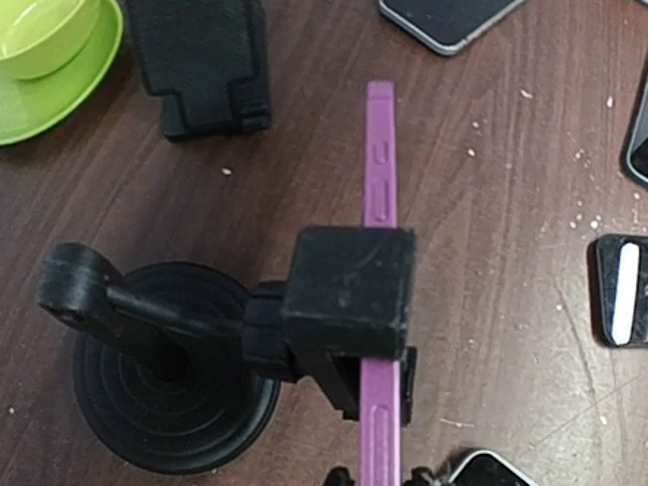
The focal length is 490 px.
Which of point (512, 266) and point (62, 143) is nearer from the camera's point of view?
point (512, 266)

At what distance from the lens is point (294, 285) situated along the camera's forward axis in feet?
0.313

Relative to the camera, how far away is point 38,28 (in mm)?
324

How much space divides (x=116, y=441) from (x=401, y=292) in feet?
0.657

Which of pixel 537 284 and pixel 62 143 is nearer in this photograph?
pixel 537 284

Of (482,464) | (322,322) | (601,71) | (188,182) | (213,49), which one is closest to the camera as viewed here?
(322,322)

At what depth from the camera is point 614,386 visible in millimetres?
243

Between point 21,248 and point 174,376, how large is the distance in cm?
14.9

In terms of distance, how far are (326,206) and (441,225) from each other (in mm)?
67

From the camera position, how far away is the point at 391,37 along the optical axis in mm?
328

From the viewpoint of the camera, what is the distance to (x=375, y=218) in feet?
0.358

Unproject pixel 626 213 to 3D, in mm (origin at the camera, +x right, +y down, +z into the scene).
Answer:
(196, -19, 279)

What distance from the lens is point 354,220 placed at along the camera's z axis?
282 millimetres

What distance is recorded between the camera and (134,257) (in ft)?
0.916

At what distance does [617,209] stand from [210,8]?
0.898ft

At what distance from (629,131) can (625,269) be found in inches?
4.32

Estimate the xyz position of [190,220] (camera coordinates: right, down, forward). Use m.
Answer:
(-0.079, -0.013, 0.286)

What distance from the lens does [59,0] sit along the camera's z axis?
1.074 ft

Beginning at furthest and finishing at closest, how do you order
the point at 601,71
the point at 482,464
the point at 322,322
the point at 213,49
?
the point at 601,71 > the point at 213,49 > the point at 482,464 > the point at 322,322

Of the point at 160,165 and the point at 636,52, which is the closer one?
the point at 160,165

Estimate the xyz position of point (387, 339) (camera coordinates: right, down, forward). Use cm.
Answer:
(1.1, 1.7, 8.7)

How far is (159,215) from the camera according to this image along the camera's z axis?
288 millimetres

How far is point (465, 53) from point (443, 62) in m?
0.020
